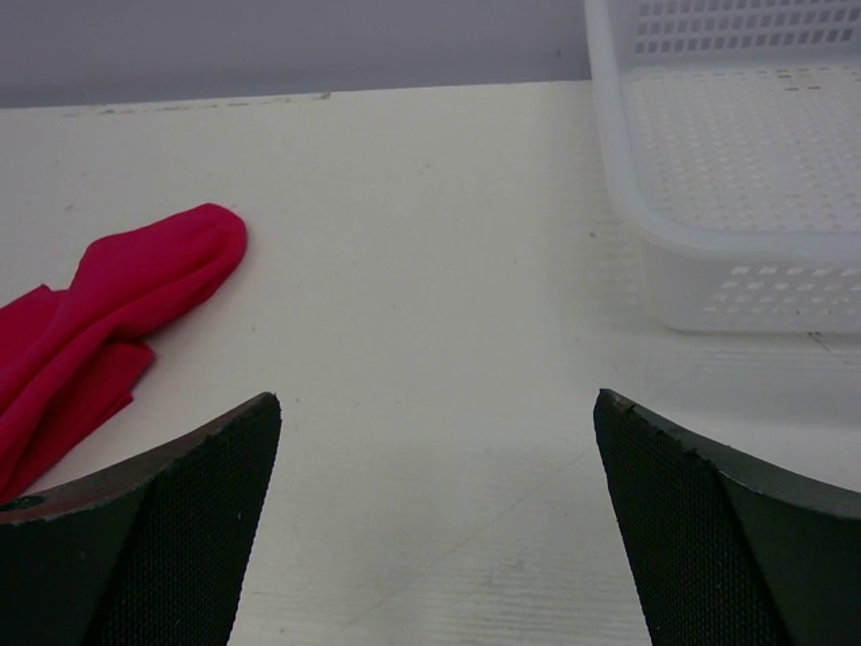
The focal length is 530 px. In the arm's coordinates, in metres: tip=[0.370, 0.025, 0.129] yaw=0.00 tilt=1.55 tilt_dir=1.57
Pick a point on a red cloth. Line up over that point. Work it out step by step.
Red cloth: at (73, 353)
Where the gripper would land: (475, 530)
Error right in the image ≈ -0.210 m
Error up in the image ≈ 0.088 m
Image right, in the arm's axes = (cos(yaw), sin(yaw)) = (cos(0.00), sin(0.00)) = (1.000, 0.000)
Image up, in the arm's axes = (-sin(yaw), cos(yaw)) = (0.000, 1.000)
Move = error right × image right + error up × image up = -0.210 × (1.000, 0.000) + 0.088 × (0.000, 1.000) = (-0.210, 0.088) m
New position = tip + move = (0.370, 0.025) + (-0.210, 0.088) = (0.160, 0.113) m
Distance to move = √((-0.210)² + 0.088²) = 0.228 m
Lined up before moving (within 0.02 m)? 0.228 ≥ 0.02, so no
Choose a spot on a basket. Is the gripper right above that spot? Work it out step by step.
Basket: at (728, 100)
Where the gripper would land: (475, 530)
Error right in the image ≈ 0.211 m
Error up in the image ≈ 0.315 m
Image right, in the arm's axes = (cos(yaw), sin(yaw)) = (cos(0.00), sin(0.00)) = (1.000, 0.000)
Image up, in the arm's axes = (-sin(yaw), cos(yaw)) = (0.000, 1.000)
Move = error right × image right + error up × image up = 0.211 × (1.000, 0.000) + 0.315 × (0.000, 1.000) = (0.211, 0.315) m
New position = tip + move = (0.370, 0.025) + (0.211, 0.315) = (0.581, 0.340) m
Distance to move = √(0.211² + 0.315²) = 0.379 m
Lined up (within 0.02 m)? 0.379 ≥ 0.02, so no
